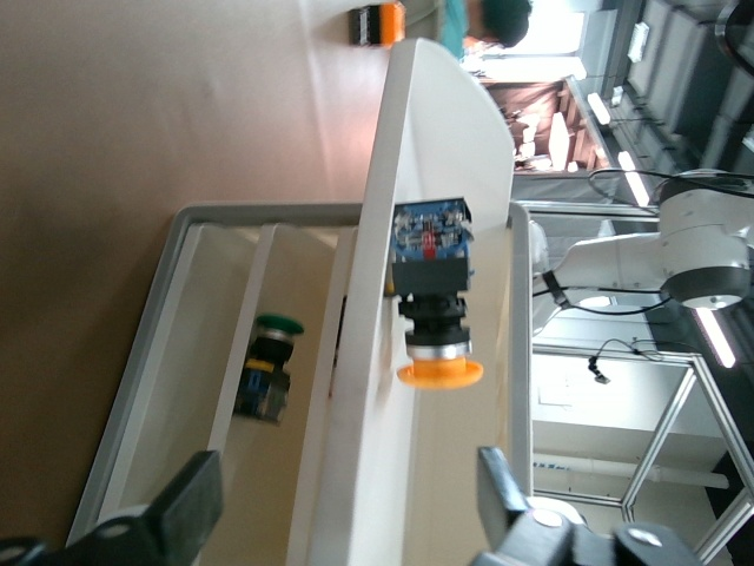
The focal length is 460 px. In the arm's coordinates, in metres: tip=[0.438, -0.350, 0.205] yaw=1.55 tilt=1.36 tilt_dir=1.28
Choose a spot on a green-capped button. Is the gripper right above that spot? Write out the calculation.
Green-capped button: at (269, 366)
Spot straight below the gripper: (347, 460)
Error right in the image ~ 0.138 m, ignoring height (the point only appears left of the landing spot because of the viewpoint)
Error up in the image ~ -0.048 m, ignoring height (the point only appears above the landing spot because of the viewpoint)
Image right, in the arm's axes = (cos(yaw), sin(yaw)) = (cos(1.55), sin(1.55)) = (0.021, 1.000)
Image up, in the arm's axes = (-sin(yaw), cos(yaw)) = (-1.000, 0.021)
Move = error right * image right + error up * image up = 0.138 * (0.021, 1.000) + (-0.048) * (-1.000, 0.021) = (0.051, 0.137) m
Target = tip + move = (0.438, -0.350) + (0.051, 0.137) = (0.489, -0.213) m
Length of the move = sqrt(0.051**2 + 0.137**2) = 0.146 m
Lined up (within 0.02 m)? 0.146 >= 0.02, so no
